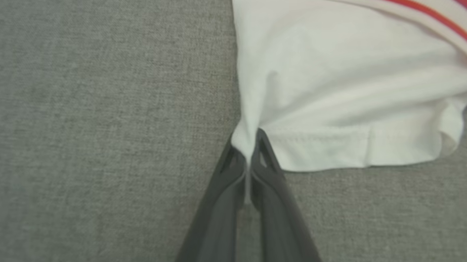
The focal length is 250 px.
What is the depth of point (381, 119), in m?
0.107
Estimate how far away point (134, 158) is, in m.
0.098
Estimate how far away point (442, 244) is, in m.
0.097
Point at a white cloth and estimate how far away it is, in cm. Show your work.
Pixel: (360, 87)
Edge pixels: (237, 71), (461, 115)
Apparent size = sqrt((461 - 237)^2 + (115 - 71)^2) = 228 px
True size: about 9.8 cm
Distance = focal length * true size / apparent size = 250 * 9.8 / 228 = 10.7 cm
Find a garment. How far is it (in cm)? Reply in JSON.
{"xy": [378, 43], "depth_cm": 10.6}
